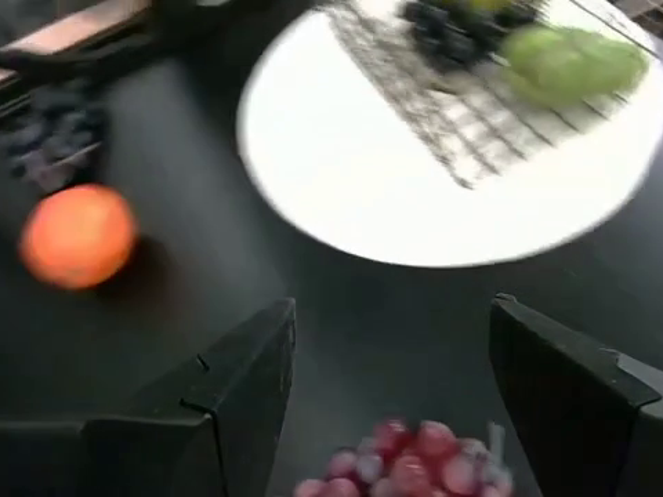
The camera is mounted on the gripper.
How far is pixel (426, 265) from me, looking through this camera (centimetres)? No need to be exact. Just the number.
31
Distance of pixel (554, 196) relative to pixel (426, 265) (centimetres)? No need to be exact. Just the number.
11
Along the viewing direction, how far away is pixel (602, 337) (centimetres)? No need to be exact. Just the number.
26
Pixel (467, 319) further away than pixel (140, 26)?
no
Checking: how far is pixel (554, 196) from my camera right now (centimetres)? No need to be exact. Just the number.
32
